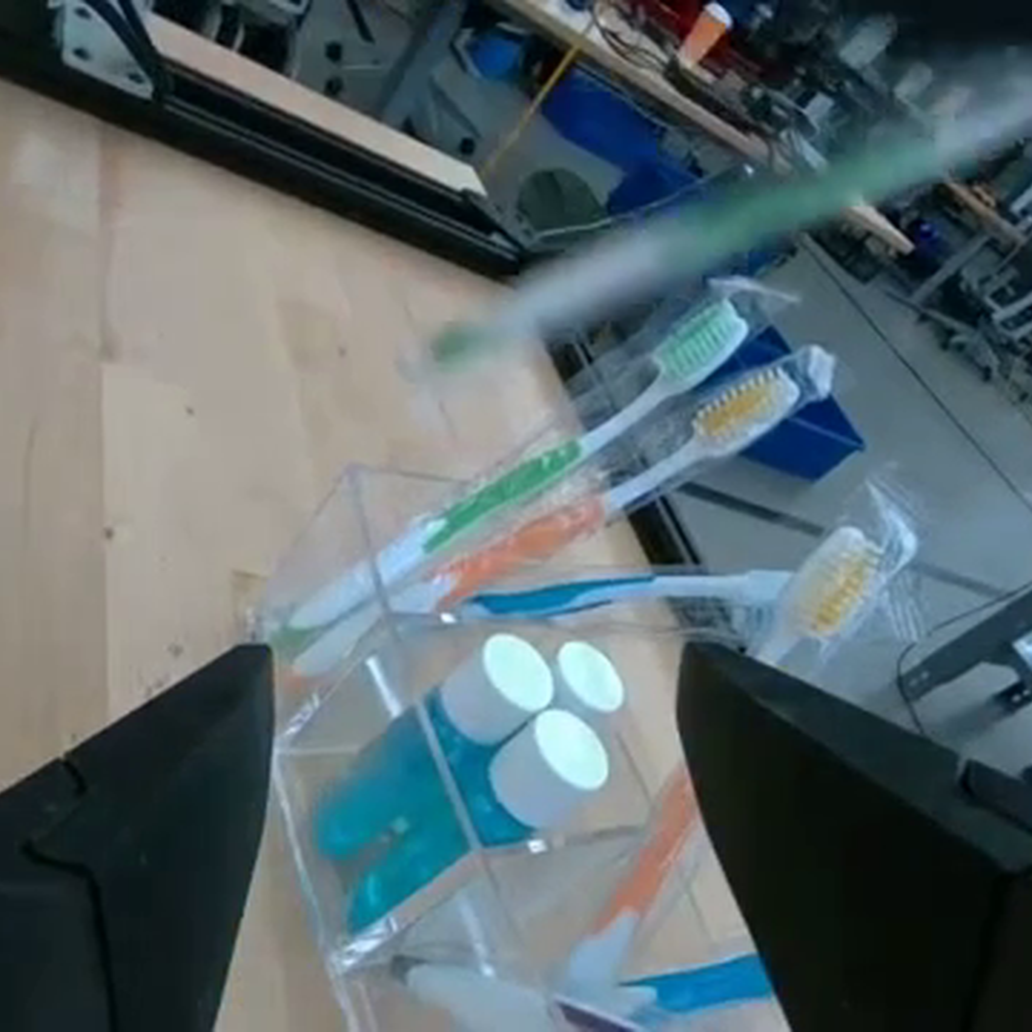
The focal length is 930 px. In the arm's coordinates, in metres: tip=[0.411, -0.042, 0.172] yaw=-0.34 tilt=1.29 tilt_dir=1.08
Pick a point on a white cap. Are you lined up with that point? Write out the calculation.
White cap: pixel (548, 769)
Where the gripper would land if it went straight down: below the picture
Offset right in the picture ≈ 0.076 m
Offset up in the picture ≈ 0.064 m
Picture right, in the arm's axes = (cos(yaw), sin(yaw)) = (cos(-0.34), sin(-0.34)) = (0.943, -0.333)
Picture up, in the arm's axes = (-sin(yaw), cos(yaw)) = (0.333, 0.943)
Move = offset right × picture right + offset up × picture up = 0.076 × (0.943, -0.333) + 0.064 × (0.333, 0.943) = (0.093, 0.035) m
Goal = tip + move = (0.411, -0.042) + (0.093, 0.035) = (0.504, -0.007) m
Distance to move = √(0.093² + 0.035²) = 0.099 m
Lined up (within 0.02 m)? 0.099 ≥ 0.02, so no
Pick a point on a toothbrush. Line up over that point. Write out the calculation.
Toothbrush: pixel (703, 342)
Where the gripper would land if it went straight down: below the picture
Offset right in the picture ≈ 0.092 m
Offset up in the picture ≈ 0.167 m
Picture right, in the arm's axes = (cos(yaw), sin(yaw)) = (cos(-0.34), sin(-0.34)) = (0.943, -0.333)
Picture up, in the arm's axes = (-sin(yaw), cos(yaw)) = (0.333, 0.943)
Move = offset right × picture right + offset up × picture up = 0.092 × (0.943, -0.333) + 0.167 × (0.333, 0.943) = (0.142, 0.127) m
Goal = tip + move = (0.411, -0.042) + (0.142, 0.127) = (0.553, 0.085) m
Distance to move = √(0.142² + 0.127²) = 0.191 m
Lined up before moving (within 0.02 m)? 0.191 ≥ 0.02, so no
